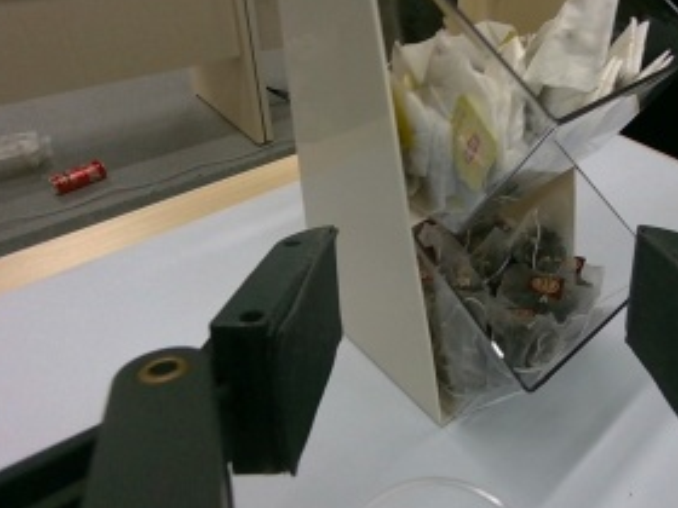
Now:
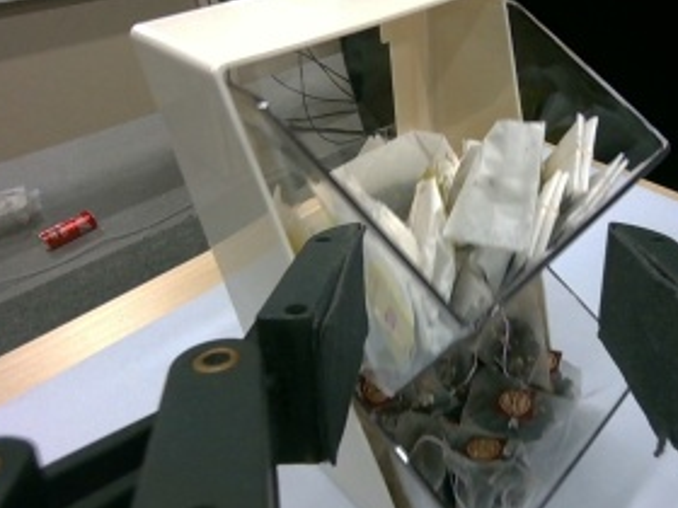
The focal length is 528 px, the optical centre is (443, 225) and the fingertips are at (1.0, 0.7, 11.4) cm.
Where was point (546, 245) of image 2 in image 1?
[606, 95]
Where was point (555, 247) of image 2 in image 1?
[614, 94]
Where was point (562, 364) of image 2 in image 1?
[586, 267]
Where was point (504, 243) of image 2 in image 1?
[576, 86]
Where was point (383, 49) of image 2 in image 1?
out of view
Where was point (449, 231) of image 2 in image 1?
[528, 76]
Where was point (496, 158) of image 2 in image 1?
[575, 15]
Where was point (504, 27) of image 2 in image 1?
out of view
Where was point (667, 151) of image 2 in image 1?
out of view
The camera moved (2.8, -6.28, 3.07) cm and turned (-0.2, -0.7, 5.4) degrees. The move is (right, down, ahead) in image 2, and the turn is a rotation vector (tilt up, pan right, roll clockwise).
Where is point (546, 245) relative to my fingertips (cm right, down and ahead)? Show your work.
Same point in image 1: (606, 95)
Lens distortion: small
Without the rotation = (606, 95) rotated by (0.2, 0.7, -5.4) degrees = (600, 77)
Disparity in y = 77 − 245 = -168 px
Pixels from centre = 77 − 225 = -148 px
Depth = (focal length × move down − pixels from centre × move ahead) ÷ disparity = (528 × (-6.28) − (-148) × 3.07) ÷ (-168) = (-3315.84 − (-454.36)) ÷ (-168) = -2861.48 ÷ (-168) = 17.0 cm
Right of the camera = (x − centre x) × depth ÷ focal length = (546 − 443) × 17.0 ÷ 528 = 3.3 cm
Down from the camera = (y − centre y) × depth ÷ focal length = (245 − 225) × 17.0 ÷ 528 = 0.6 cm
From the fingertips = (right, down, depth) − fingertips = (3.3, 0.6, 17.0) − (1.0, 0.7, 11.4) = (2.3, -0.1, 5.6) cm
Would closing now pinch that exact spot? no
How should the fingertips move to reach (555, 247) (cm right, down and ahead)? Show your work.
Same point in image 1: (614, 94)
Lens distortion: small
Without the rotation = (614, 94) rotated by (0.2, 0.7, -5.4) degrees = (608, 76)
Disparity in y = 76 − 247 = -171 px
Pixels from centre = 76 − 225 = -149 px
Depth = (focal length × move down − pixels from centre × move ahead) ÷ disparity = (528 × (-6.28) − (-149) × 3.07) ÷ (-171) = (-3315.84 − (-457.43)) ÷ (-171) = -2858.41 ÷ (-171) = 16.7 cm
Right of the camera = (x − centre x) × depth ÷ focal length = (555 − 443) × 16.7 ÷ 528 = 3.5 cm
Down from the camera = (y − centre y) × depth ÷ focal length = (247 − 225) × 16.7 ÷ 528 = 0.7 cm
From the fingertips = (right, down, depth) − fingertips = (3.5, 0.7, 16.7) − (1.0, 0.7, 11.4) = (2.5, 0.0, 5.3) cm
Would closing now pinch that exact spot? no
